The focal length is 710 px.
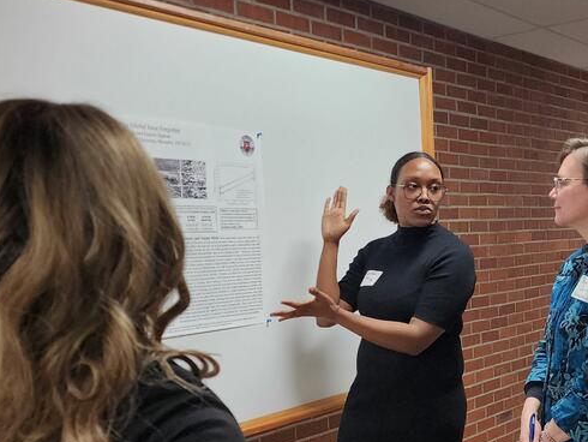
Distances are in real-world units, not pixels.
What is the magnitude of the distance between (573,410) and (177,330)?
123 centimetres

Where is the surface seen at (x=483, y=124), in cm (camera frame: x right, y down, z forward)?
(109, -55, 412)

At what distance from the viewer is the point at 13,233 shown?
0.79 meters

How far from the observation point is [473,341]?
3.93 m

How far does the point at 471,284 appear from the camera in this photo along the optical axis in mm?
2231

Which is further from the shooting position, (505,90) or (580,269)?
(505,90)

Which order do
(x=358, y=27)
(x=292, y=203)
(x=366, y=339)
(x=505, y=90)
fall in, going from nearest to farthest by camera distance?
(x=366, y=339), (x=292, y=203), (x=358, y=27), (x=505, y=90)

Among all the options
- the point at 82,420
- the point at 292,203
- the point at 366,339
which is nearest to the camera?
the point at 82,420

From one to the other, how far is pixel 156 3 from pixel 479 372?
2.71 m

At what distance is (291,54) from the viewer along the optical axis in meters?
2.62

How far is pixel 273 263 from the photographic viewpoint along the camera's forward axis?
2.54 m

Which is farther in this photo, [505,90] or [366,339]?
[505,90]

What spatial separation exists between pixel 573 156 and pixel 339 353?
3.89 ft

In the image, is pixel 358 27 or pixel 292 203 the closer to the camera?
pixel 292 203

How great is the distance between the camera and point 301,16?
3142 mm

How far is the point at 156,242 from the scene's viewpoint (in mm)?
854

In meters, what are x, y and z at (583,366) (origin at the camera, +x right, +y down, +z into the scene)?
(0.71, 0.36, 1.67)

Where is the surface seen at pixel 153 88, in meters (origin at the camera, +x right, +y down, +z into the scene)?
(-0.42, -0.39, 2.27)

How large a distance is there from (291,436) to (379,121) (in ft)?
4.37

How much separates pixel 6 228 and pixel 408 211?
1749mm

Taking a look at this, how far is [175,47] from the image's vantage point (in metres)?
2.33

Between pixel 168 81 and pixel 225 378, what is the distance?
968 millimetres

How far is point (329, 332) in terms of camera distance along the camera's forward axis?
8.86ft
